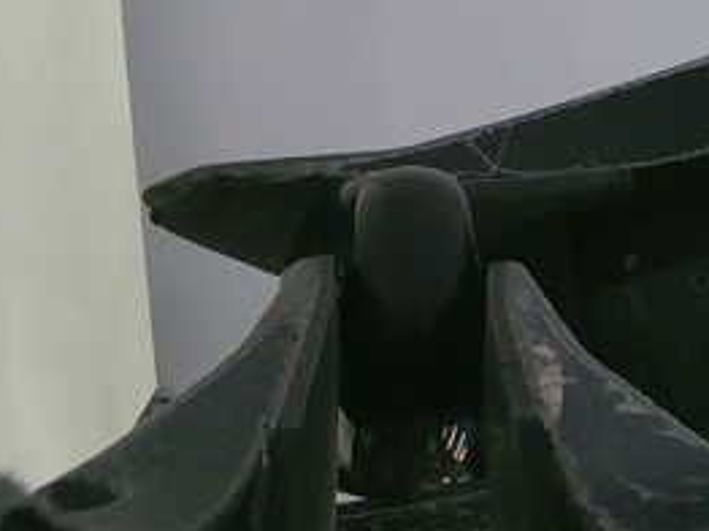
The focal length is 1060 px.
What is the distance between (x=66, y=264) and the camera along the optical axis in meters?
0.616

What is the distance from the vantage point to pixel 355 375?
0.487ft

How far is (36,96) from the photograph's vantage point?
0.566 m

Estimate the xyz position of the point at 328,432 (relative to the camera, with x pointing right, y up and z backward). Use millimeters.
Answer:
(-3, -19, -126)

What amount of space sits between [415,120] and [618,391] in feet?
2.215

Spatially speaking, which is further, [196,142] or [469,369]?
[196,142]

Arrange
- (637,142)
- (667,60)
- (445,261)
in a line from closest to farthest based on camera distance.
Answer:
(445,261), (637,142), (667,60)

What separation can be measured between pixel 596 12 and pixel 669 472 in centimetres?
69.3

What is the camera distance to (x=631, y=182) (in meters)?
0.204

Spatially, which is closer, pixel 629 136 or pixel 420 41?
pixel 629 136

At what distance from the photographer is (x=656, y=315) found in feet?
0.682

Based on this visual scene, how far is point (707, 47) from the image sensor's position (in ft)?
2.388

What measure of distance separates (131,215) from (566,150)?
586mm

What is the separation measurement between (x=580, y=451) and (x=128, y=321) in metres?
0.682

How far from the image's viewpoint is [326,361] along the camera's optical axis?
12.0 centimetres

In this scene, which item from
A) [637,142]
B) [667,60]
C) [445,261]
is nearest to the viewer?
[445,261]

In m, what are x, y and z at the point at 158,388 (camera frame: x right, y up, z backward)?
(-0.149, -0.092, -0.840)

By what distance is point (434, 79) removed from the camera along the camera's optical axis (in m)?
0.754

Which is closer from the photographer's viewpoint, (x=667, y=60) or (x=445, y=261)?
(x=445, y=261)

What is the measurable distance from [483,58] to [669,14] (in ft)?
0.449

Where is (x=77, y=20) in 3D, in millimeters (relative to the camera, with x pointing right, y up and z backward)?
(-163, 145, -624)

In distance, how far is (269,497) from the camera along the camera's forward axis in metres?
0.080

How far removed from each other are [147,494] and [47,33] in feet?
1.779
